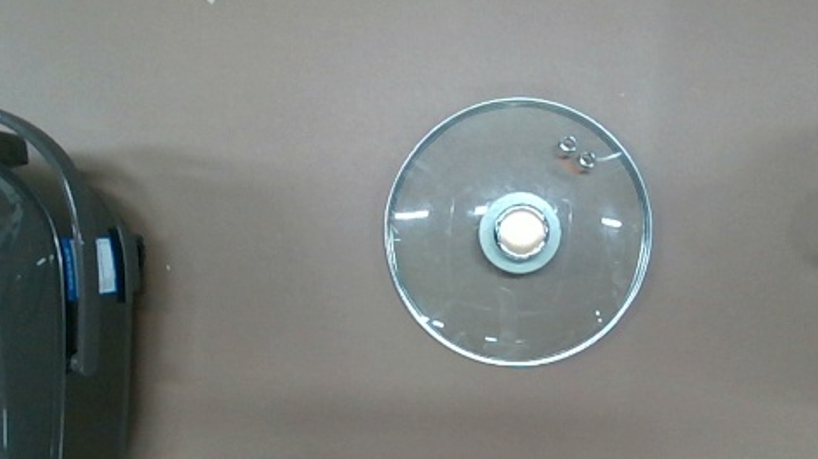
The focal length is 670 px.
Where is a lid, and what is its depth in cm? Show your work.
Pixel: (519, 210)
Endpoints: (385, 232), (650, 232)
Size in pixels = 650 - 385 = 265 px
Real size: about 24.0 cm
Distance from the camera = focal length * real size / size in pixels = 670 * 24.0 / 265 = 60.7 cm
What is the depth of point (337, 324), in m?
0.623
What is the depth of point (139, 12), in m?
0.600
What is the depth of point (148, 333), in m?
0.630
